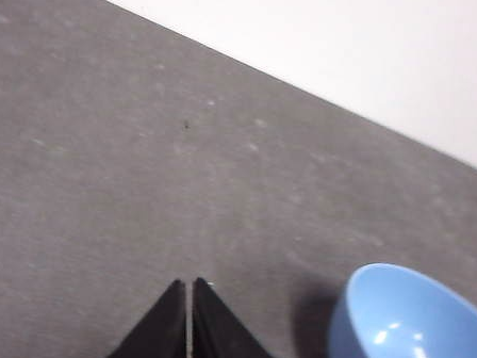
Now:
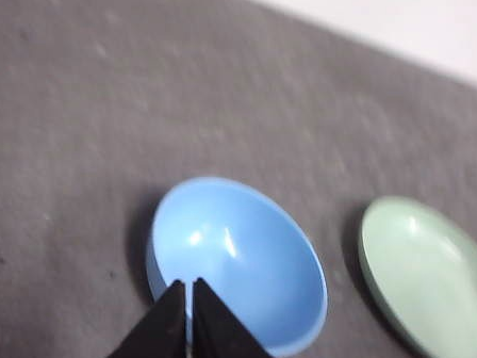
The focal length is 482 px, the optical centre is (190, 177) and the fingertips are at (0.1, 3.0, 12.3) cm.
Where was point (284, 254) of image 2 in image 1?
out of view
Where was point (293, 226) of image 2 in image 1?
out of view
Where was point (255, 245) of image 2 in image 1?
out of view
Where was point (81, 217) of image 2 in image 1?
[245, 292]
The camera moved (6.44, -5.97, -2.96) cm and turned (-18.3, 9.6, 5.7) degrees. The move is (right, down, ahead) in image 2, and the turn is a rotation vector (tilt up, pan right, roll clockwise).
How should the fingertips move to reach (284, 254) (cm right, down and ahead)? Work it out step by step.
In image 1: out of view, so can't triangulate
Estimated depth: about 37.8 cm
Right of the camera = (x - centre x) * depth / focal length = (284 - 190) * 37.8 / 482 = 7.4 cm
Down from the camera = (y - centre y) * depth / focal length = (254 - 177) * 37.8 / 482 = 6.0 cm
From the fingertips = (right, down, depth) - fingertips = (7.4, 6.0, 37.8) - (0.1, 3.0, 12.3) = (7.3, 3.0, 25.5) cm
If I closed now, would that point be between the fingertips? no
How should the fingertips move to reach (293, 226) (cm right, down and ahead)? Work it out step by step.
In image 1: out of view, so can't triangulate
Estimated depth: about 37.8 cm
Right of the camera = (x - centre x) * depth / focal length = (293 - 190) * 37.8 / 482 = 8.1 cm
Down from the camera = (y - centre y) * depth / focal length = (226 - 177) * 37.8 / 482 = 3.8 cm
From the fingertips = (right, down, depth) - fingertips = (8.1, 3.8, 37.8) - (0.1, 3.0, 12.3) = (8.0, 0.8, 25.5) cm
If I closed now, would that point be between the fingertips? no
